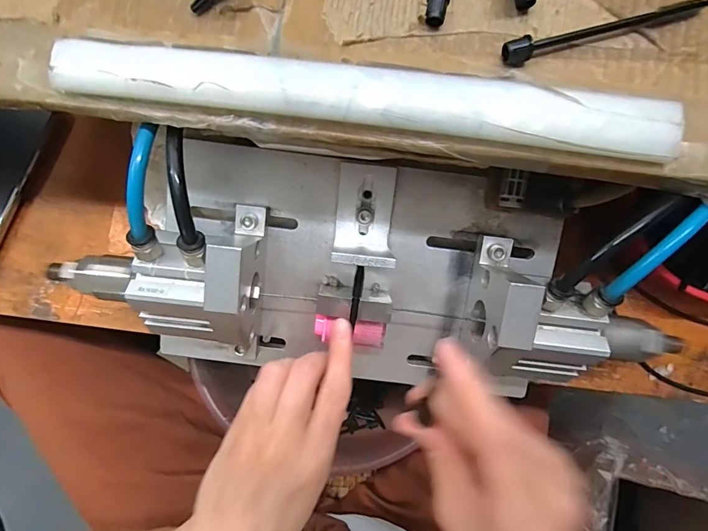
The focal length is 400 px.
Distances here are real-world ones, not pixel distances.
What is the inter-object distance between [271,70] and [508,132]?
11.3 cm

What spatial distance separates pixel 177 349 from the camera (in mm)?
299

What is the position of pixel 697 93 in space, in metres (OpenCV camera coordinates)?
(0.163, -0.081, 0.193)

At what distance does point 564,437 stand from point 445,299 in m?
0.49

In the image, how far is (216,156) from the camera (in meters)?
0.28

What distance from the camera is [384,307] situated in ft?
0.85

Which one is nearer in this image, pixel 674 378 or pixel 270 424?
pixel 270 424

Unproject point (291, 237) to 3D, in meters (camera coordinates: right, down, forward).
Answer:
(-0.045, -0.020, 0.282)

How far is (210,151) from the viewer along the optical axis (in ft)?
0.90

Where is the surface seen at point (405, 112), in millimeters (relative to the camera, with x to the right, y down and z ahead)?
(23, -70, 184)

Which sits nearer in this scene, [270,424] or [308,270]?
[270,424]

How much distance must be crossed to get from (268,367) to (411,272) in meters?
0.12

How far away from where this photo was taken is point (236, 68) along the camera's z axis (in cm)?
18.5

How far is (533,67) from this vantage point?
196 millimetres

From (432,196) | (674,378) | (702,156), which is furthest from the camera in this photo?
(674,378)

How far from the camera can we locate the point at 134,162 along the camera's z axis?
20.3 cm

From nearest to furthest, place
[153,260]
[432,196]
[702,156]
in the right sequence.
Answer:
[702,156] → [153,260] → [432,196]

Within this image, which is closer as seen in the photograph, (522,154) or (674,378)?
(522,154)

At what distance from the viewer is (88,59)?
0.19m

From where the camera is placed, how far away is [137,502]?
37.9 cm

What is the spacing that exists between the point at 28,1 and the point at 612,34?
11.72 inches

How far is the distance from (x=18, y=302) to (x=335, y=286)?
0.26m

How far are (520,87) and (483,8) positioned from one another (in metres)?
0.05
